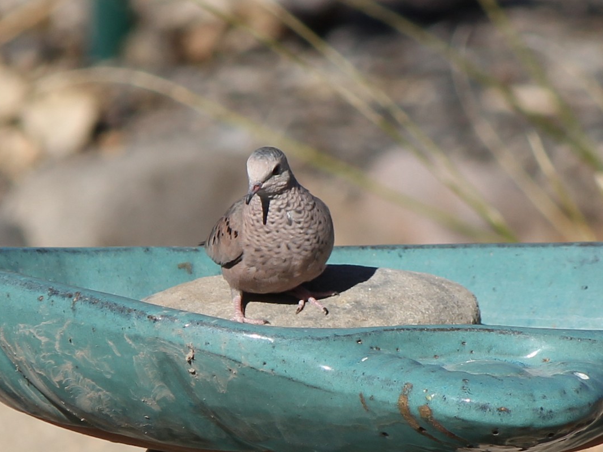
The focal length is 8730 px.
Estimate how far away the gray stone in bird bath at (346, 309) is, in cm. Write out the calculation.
Opposite edges: (145, 299), (477, 301)
Actual span ≈ 23.4 cm
Span in the image = √((477 − 145)² + (301 − 299)²) = 332 px
Depth = focal length × actual span / span in the image = 8730 × 23.4 / 332 = 615.3 cm
